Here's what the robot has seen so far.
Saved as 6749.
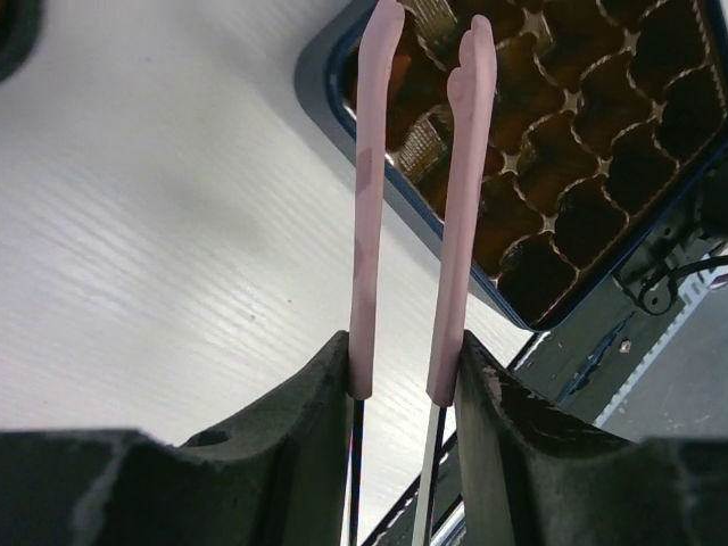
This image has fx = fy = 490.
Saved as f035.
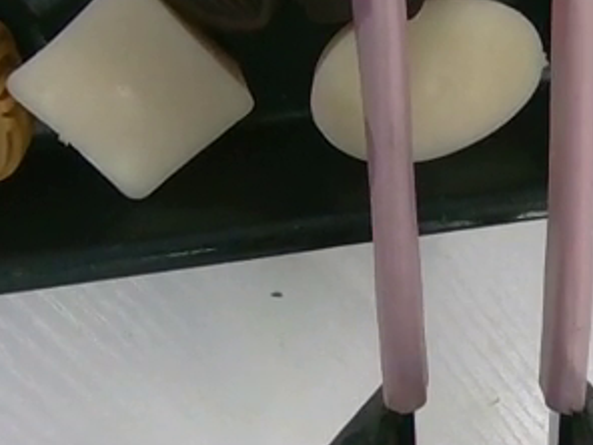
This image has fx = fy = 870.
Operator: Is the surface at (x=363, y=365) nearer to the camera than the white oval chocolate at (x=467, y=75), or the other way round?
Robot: white oval chocolate at (x=467, y=75)
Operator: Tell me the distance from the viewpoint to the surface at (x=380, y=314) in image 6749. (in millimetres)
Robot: 289
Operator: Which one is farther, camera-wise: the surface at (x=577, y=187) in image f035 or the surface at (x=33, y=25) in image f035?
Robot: surface at (x=33, y=25) in image f035
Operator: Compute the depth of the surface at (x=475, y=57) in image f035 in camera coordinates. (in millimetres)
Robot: 142
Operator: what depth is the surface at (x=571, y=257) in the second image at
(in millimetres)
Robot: 109
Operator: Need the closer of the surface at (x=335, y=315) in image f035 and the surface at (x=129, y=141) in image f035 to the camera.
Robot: surface at (x=129, y=141) in image f035
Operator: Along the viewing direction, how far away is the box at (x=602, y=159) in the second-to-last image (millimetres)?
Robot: 244
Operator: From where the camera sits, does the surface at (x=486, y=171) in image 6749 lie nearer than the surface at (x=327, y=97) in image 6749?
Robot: No
